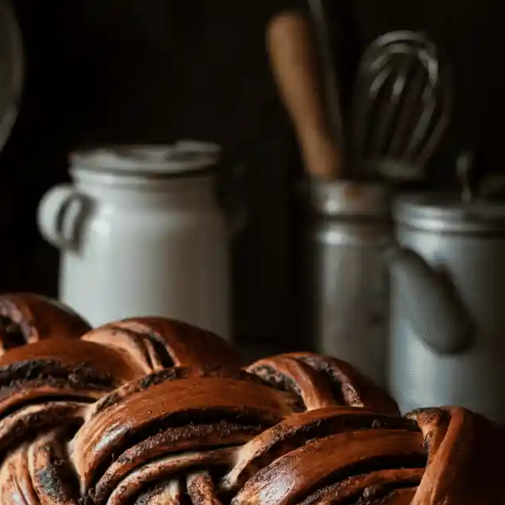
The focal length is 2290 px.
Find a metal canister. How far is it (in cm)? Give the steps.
Position in the image: (350, 271)
Opposite edges: (345, 181), (357, 368)
Size in the image = √((357 - 345)² + (368 - 181)²) = 187 px
True size ≈ 11.0 cm
Depth = focal length × true size / size in the image = 2290 × 11.0 / 187 = 134.7 cm
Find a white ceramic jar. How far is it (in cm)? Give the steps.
Position in the image: (142, 235)
Opposite edges: (72, 173), (230, 310)
Size in the image = √((230 - 72)² + (310 - 173)²) = 209 px
True size ≈ 11.9 cm
Depth = focal length × true size / size in the image = 2290 × 11.9 / 209 = 130.4 cm
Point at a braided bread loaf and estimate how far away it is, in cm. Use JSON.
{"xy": [195, 476], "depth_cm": 97.5}
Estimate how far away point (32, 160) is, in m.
1.465
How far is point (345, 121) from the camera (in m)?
1.359
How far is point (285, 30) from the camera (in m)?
1.318
